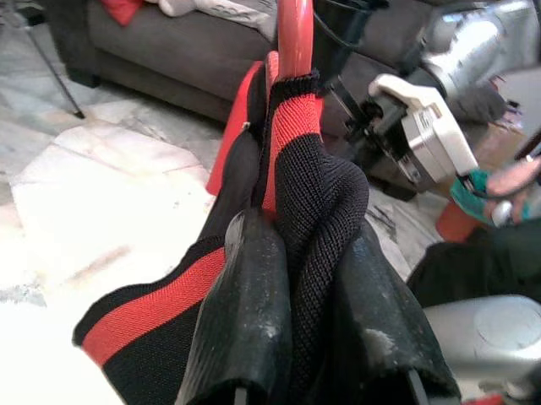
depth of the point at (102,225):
1.03 metres
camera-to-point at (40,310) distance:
0.82 metres
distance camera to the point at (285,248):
0.07 metres
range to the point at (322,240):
0.07 metres
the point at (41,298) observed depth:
0.84 metres
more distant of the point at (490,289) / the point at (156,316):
the point at (490,289)
